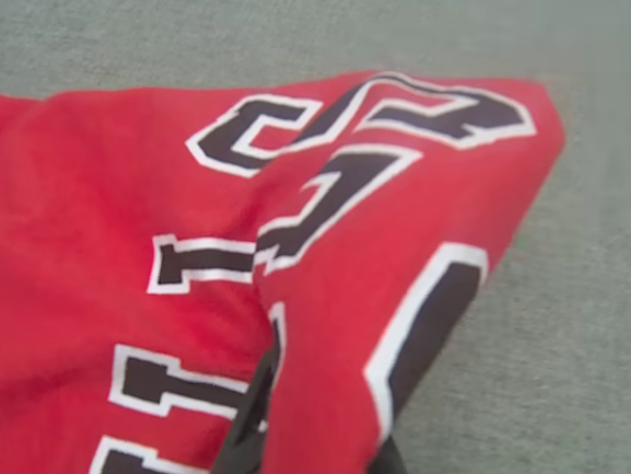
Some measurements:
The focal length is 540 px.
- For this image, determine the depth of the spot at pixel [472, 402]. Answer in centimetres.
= 13.1
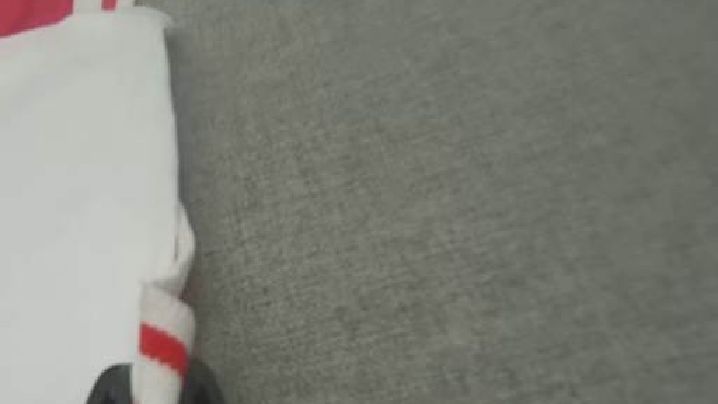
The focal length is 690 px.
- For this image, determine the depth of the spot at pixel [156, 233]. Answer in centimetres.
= 11.1
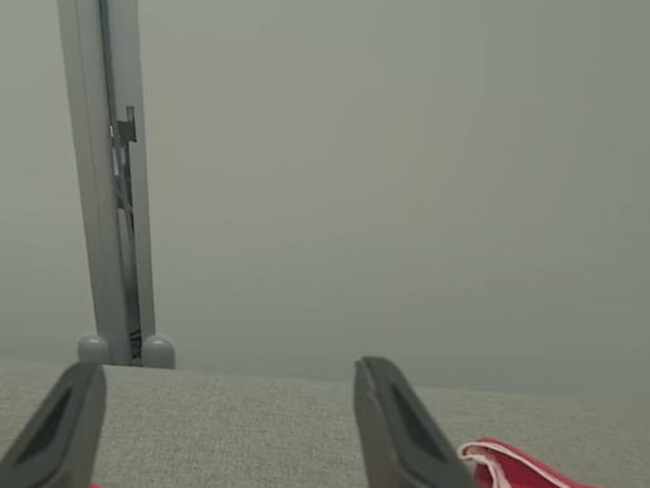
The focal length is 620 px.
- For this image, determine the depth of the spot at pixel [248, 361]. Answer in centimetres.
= 71.2
